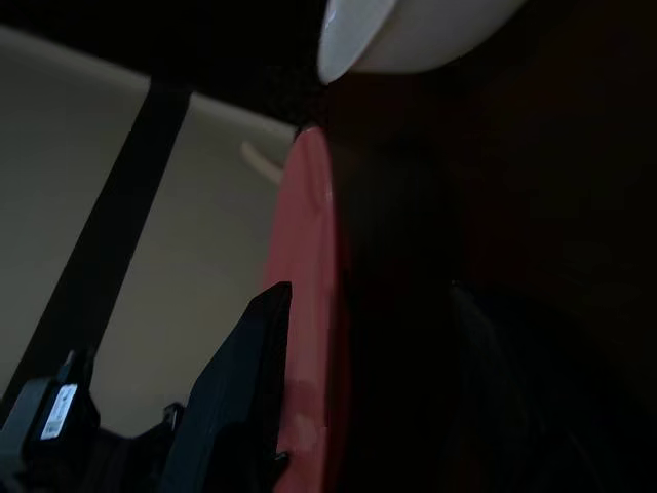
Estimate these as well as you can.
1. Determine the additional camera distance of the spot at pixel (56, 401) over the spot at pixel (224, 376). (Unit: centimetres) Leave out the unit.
14.9
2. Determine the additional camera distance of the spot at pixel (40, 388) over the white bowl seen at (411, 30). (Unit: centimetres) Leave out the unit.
10.1
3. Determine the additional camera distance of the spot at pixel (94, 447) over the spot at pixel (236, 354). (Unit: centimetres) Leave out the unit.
15.7
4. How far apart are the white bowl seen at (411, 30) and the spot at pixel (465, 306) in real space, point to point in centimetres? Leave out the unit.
8.6
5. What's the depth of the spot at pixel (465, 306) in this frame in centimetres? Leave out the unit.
9.5
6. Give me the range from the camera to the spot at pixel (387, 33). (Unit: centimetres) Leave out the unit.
12.8
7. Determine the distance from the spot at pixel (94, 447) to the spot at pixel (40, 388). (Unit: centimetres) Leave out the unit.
4.4
